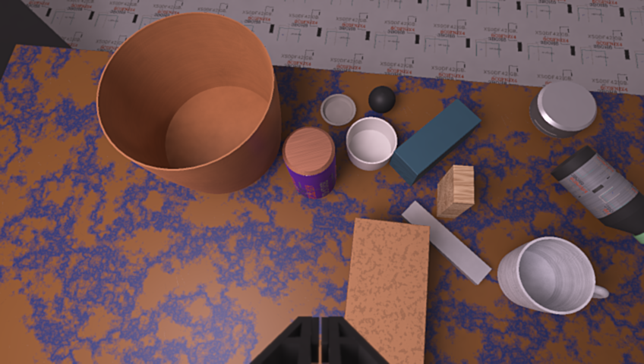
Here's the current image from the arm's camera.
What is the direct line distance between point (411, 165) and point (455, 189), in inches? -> 3
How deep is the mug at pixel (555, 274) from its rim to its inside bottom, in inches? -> 3
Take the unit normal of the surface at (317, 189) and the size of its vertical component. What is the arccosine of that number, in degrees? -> 90
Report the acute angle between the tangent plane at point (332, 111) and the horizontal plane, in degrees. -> 0
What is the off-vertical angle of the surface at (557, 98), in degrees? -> 90
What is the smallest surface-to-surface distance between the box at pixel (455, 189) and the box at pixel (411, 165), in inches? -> 1
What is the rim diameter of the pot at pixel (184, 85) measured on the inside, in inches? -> 9
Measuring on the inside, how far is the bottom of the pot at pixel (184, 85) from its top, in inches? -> 6
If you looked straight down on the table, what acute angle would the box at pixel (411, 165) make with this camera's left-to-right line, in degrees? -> 40
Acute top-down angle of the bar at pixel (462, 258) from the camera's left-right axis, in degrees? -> 45
